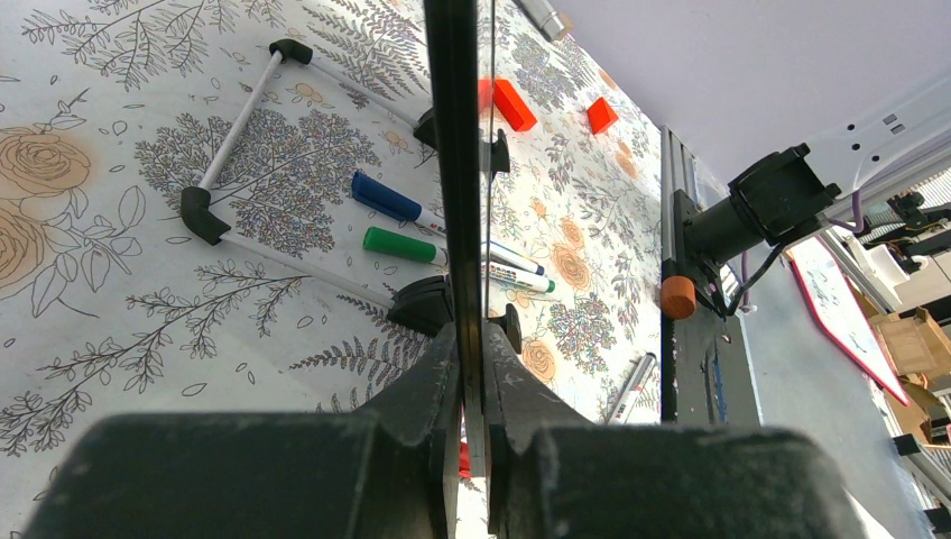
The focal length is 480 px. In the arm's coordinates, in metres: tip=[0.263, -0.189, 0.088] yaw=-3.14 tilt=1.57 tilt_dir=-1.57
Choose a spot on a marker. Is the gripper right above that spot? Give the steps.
Marker: pixel (371, 193)
Spot straight below the gripper: (354, 422)
Error right in the image ≈ -0.017 m, ignoring height (the point only appears right of the landing spot because of the viewpoint)
Error up in the image ≈ 0.123 m
Image right, in the arm's axes = (cos(yaw), sin(yaw)) = (cos(-3.14), sin(-3.14)) = (-1.000, -0.002)
Image up, in the arm's axes = (-sin(yaw), cos(yaw)) = (0.002, -1.000)
Move = error right * image right + error up * image up = -0.017 * (-1.000, -0.002) + 0.123 * (0.002, -1.000) = (0.017, -0.123) m
Goal = tip + move = (0.263, -0.189) + (0.017, -0.123) = (0.280, -0.312) m
Length of the move = sqrt(0.017^2 + (-0.123)^2) = 0.124 m
Lined up (within 0.02 m)? 0.124 >= 0.02, so no
